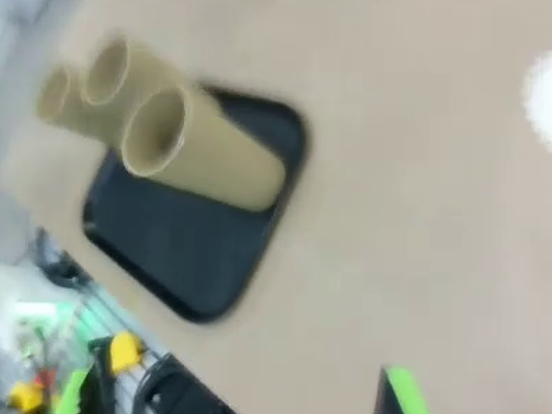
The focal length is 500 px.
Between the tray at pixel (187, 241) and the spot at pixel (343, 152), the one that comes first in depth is the spot at pixel (343, 152).
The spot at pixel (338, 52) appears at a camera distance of 53.9 cm.
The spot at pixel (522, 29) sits 42.1 cm from the camera.
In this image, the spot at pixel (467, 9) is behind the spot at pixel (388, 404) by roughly 33.6 cm.
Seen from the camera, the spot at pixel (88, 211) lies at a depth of 71.6 cm.
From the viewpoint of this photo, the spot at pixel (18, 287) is 88.3 cm away.
